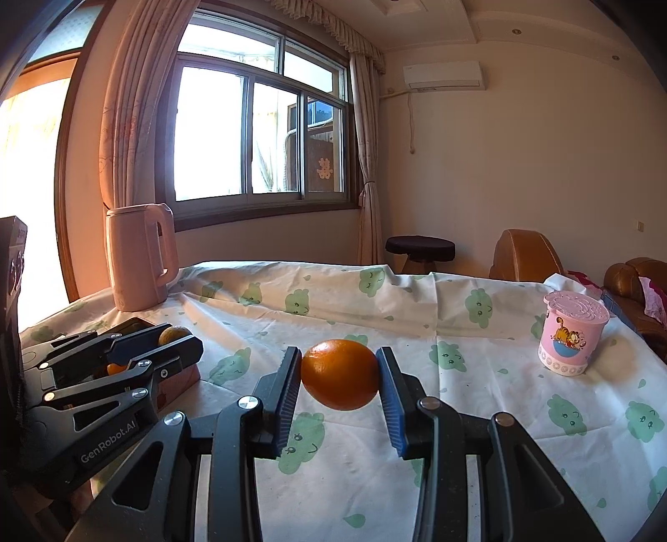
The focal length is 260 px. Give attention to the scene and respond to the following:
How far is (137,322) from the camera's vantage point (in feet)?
0.952

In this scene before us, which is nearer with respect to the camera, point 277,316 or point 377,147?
point 277,316

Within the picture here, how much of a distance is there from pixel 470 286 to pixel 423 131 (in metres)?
2.377

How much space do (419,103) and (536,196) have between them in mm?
1439

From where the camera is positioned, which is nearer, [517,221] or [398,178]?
[517,221]

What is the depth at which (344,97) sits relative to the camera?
1.993 metres

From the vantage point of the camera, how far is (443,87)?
5.737ft

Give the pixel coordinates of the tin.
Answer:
(184,377)

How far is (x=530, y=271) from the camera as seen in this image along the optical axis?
930mm

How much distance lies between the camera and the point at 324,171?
207.6cm

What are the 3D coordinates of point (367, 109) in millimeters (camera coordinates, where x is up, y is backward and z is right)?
(1646, -1950, 288)

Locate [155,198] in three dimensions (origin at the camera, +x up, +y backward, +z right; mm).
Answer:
(427, -954, -871)

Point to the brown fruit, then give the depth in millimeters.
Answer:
(174, 334), 142 millimeters

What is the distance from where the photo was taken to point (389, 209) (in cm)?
252.1

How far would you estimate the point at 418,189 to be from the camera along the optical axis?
229.5 cm

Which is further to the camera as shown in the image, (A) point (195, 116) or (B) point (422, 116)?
(B) point (422, 116)

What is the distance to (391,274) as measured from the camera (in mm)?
416

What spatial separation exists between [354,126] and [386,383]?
100.30 inches

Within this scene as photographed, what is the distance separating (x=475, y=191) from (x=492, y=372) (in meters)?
2.270
